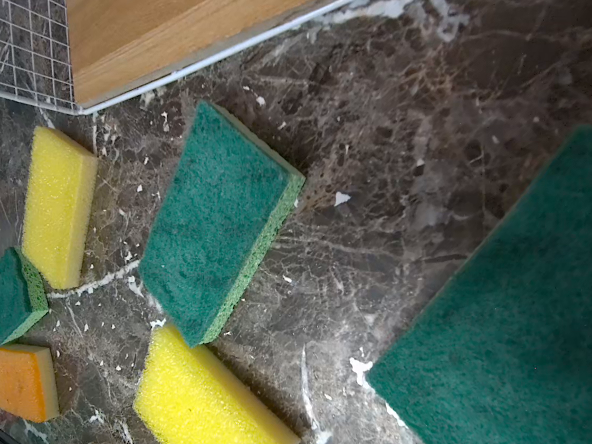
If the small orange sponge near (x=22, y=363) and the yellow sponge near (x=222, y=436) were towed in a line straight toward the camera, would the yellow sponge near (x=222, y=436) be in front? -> Yes
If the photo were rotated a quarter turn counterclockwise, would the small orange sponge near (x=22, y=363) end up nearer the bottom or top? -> Bottom
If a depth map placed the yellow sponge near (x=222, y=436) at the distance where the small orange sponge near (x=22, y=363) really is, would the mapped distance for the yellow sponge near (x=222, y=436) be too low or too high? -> Too high
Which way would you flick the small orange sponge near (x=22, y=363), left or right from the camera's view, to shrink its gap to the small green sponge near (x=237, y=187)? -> Right
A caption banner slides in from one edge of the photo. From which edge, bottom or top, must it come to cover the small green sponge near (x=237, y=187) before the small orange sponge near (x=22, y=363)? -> Top
